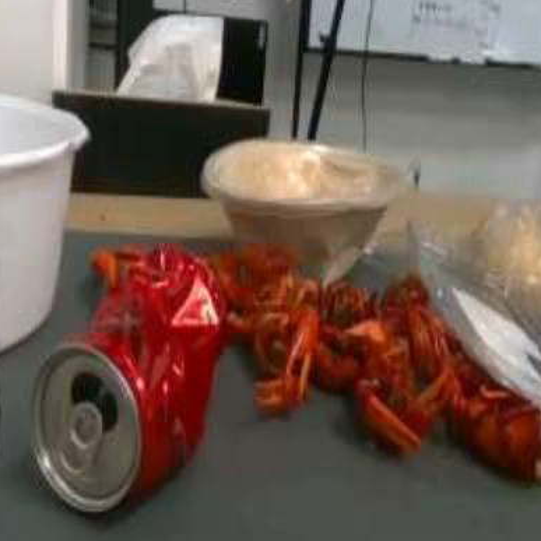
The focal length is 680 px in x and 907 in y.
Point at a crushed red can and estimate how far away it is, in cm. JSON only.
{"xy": [123, 387], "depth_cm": 26.3}
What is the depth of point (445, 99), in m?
2.921
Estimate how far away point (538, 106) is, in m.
2.988
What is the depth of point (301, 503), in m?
0.303
